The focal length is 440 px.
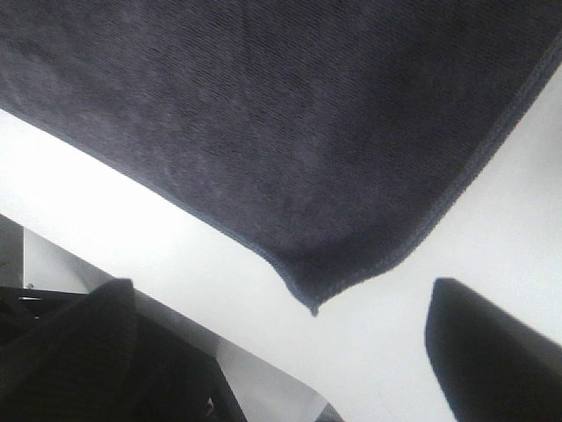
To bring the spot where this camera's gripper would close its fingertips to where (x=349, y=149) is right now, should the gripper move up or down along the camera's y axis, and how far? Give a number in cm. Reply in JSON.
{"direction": "up", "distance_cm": 5.3}

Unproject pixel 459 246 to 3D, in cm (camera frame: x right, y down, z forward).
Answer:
(8.7, 2.5, 21.7)

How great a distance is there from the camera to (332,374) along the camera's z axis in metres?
0.283

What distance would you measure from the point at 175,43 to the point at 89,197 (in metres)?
0.123

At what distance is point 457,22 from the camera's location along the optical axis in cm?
17.2

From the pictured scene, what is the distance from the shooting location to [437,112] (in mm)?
189

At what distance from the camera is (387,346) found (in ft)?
0.849

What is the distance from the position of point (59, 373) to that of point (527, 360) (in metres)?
0.085

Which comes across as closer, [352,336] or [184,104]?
[184,104]

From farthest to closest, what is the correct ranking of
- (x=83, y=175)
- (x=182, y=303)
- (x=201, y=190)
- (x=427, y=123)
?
(x=182, y=303)
(x=83, y=175)
(x=201, y=190)
(x=427, y=123)

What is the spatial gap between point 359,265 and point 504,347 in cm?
13.7

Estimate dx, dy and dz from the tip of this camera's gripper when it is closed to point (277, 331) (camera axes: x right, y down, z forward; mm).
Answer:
(-3, 55, 161)

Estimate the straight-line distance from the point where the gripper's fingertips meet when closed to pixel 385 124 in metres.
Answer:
0.111

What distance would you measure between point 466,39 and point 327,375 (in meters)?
0.214

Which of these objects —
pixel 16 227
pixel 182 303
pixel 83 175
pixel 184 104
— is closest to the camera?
pixel 184 104

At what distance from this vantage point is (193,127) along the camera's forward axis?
0.233 m

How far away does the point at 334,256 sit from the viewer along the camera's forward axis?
0.762 ft

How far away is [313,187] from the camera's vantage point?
0.224 meters

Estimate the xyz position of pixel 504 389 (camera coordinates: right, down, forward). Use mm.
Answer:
(43, 37, 85)

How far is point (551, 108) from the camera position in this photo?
0.177m

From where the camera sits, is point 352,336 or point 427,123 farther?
point 352,336

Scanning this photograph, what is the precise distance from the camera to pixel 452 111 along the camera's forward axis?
18.7cm

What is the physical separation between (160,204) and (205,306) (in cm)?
7.7

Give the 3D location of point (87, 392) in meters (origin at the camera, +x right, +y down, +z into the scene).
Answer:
(-0.041, 0.041, 0.093)

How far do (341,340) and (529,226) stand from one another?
125mm

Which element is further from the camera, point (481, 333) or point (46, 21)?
point (46, 21)

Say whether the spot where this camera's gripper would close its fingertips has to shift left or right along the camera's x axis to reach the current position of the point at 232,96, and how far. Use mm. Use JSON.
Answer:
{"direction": "left", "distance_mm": 24}
